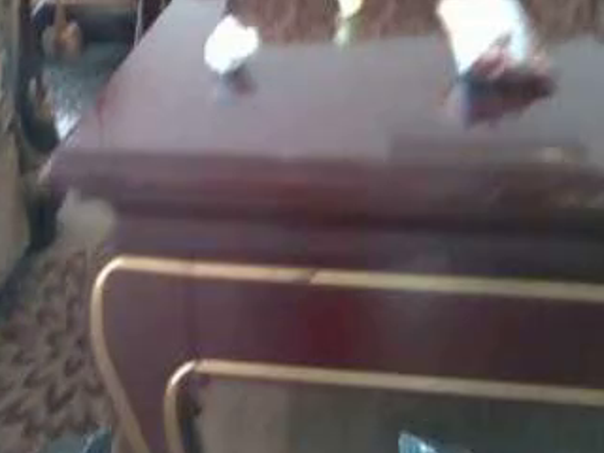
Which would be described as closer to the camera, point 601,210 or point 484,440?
point 601,210

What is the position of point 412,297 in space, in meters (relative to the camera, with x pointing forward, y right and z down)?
(0.600, 0.103, 0.051)

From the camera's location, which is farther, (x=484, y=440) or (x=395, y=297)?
(x=484, y=440)

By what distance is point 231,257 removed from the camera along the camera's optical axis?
59.8 centimetres

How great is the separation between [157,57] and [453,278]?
0.386 metres

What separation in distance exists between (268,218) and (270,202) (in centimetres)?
3.2

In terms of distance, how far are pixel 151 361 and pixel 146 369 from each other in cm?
1.1

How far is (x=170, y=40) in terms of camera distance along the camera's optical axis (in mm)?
771

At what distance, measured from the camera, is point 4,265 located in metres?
1.223

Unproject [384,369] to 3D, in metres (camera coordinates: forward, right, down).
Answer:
(0.633, 0.081, 0.108)

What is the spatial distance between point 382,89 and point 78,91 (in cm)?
158.9

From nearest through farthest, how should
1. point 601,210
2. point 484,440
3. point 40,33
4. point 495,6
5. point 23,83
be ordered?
point 601,210 < point 495,6 < point 484,440 < point 23,83 < point 40,33

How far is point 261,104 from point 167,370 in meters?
0.239

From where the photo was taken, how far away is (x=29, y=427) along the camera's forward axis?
1.024 meters

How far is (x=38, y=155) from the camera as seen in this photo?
1.292 m

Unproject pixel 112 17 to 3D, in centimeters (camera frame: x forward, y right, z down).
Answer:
(183.2, -58.4, -48.2)

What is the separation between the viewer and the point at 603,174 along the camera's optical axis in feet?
1.701

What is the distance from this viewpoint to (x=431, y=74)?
26.62 inches

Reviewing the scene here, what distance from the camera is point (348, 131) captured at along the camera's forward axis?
57.0 centimetres

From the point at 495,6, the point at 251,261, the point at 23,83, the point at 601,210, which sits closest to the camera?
the point at 601,210

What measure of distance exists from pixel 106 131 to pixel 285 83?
19.8cm

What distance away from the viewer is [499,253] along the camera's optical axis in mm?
574

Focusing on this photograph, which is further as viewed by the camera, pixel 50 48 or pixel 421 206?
pixel 50 48
